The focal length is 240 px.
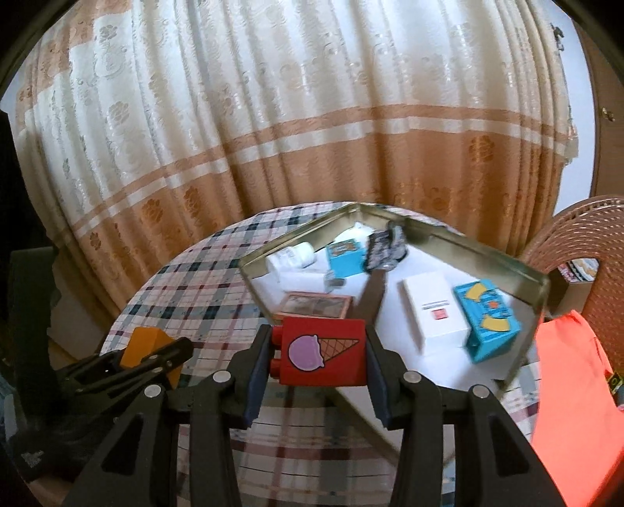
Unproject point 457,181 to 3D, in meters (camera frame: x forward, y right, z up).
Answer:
(0.514, 0.370, 0.225)

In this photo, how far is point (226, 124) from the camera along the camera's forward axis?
0.448 m

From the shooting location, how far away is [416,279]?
21.6 cm

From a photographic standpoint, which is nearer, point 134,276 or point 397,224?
point 397,224

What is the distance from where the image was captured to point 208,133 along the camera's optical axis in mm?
443

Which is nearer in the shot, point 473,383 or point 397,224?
point 473,383

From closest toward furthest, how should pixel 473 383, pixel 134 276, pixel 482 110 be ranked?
pixel 473 383
pixel 482 110
pixel 134 276

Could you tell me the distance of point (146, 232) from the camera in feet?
1.991

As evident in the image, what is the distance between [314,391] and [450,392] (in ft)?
0.466

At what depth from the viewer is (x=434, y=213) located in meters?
0.592

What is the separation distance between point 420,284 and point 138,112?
804mm

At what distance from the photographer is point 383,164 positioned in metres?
0.493

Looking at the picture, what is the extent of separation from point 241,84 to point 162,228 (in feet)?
1.616

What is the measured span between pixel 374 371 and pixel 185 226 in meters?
0.637

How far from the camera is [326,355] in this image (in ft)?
0.315

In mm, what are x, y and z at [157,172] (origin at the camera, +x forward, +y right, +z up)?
(574, -479, 293)

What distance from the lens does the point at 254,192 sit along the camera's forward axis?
54.7 centimetres

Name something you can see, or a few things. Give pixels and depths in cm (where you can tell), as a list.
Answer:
- red ice-cream block [324, 353]: 9.6 cm
- metal tin [534, 289]
